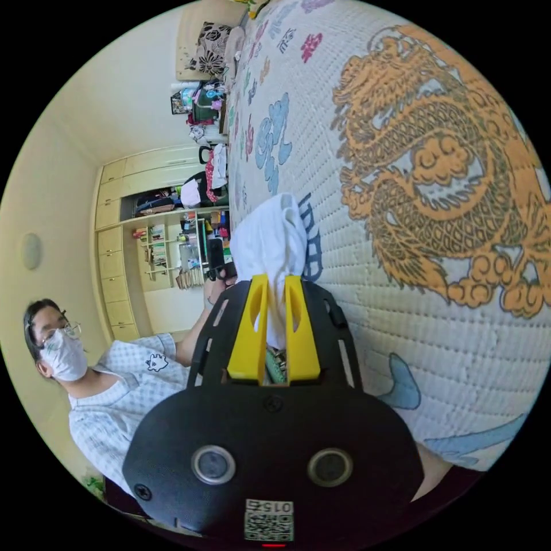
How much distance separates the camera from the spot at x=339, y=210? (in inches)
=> It's about 4 inches away.
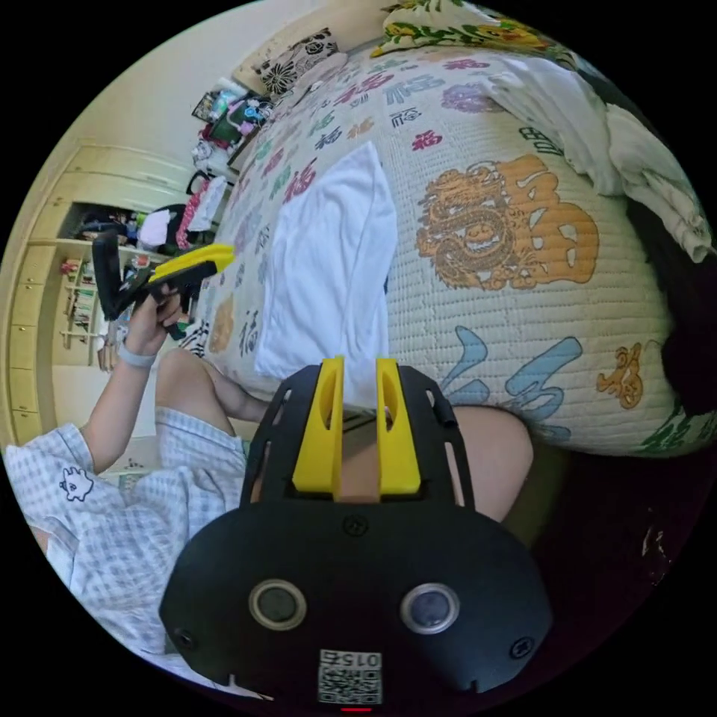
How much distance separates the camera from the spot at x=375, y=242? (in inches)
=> It's about 10 inches away.
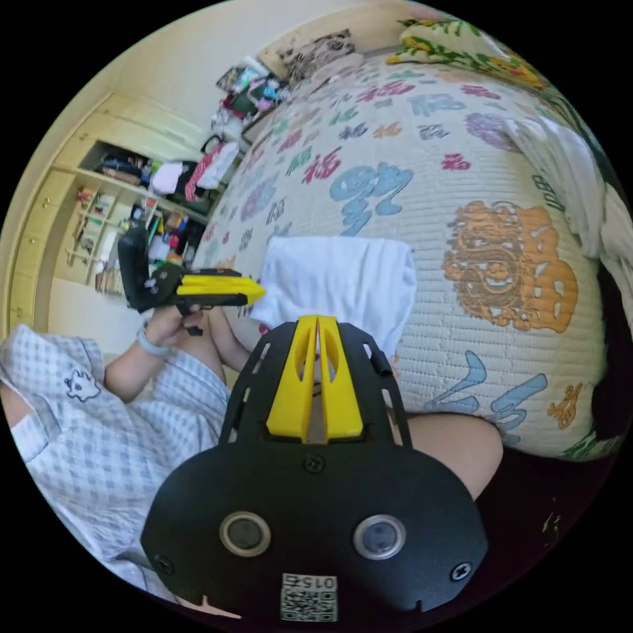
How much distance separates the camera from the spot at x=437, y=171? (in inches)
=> It's about 8 inches away.
